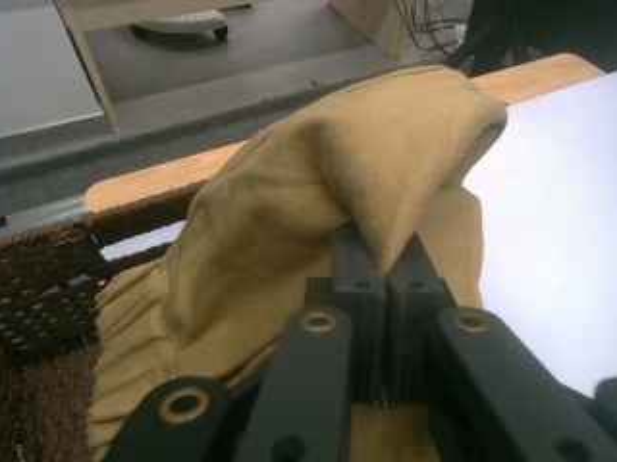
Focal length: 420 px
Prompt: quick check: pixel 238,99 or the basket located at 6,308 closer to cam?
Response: the basket located at 6,308

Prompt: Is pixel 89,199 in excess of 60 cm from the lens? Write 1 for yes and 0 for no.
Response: 0

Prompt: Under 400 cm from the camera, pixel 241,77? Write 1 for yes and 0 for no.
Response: 1

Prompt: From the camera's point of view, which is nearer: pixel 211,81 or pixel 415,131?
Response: pixel 415,131

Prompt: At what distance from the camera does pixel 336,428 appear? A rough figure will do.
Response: about 5 cm

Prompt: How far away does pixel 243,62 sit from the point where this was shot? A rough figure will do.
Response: about 177 cm

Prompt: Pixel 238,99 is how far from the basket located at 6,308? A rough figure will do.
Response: about 145 cm

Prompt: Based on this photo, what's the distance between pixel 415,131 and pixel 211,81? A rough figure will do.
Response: about 172 cm

